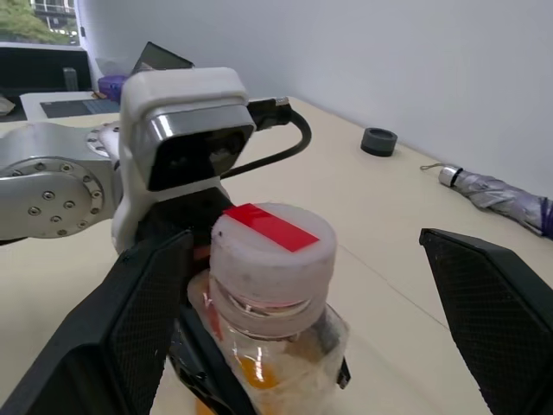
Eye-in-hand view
Q: Give the pixel coordinates of a white-and-red cap.
A: x=272, y=239
